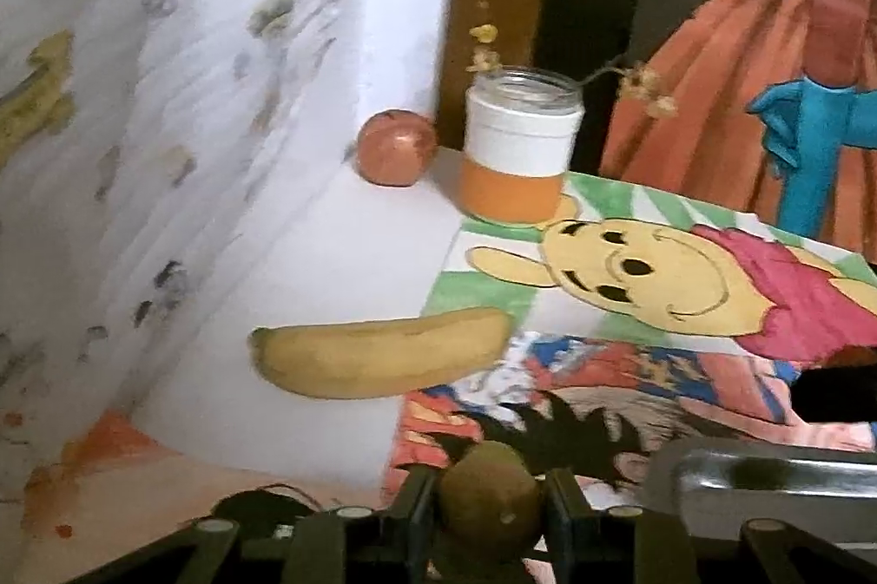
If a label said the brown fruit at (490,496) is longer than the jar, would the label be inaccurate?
yes
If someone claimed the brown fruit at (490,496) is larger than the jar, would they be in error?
yes
